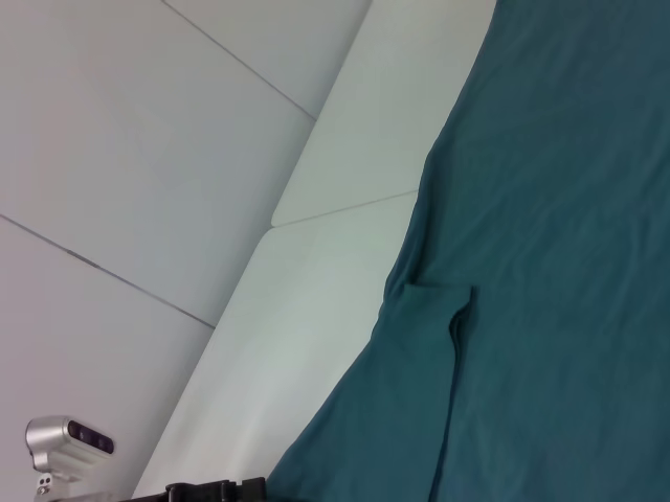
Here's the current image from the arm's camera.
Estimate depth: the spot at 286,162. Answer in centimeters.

102.7 cm

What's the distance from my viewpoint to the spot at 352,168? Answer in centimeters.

83.2 cm

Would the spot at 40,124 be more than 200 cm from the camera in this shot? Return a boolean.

False

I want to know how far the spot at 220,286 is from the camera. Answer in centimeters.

96.9 cm

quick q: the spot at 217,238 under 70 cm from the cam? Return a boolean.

False

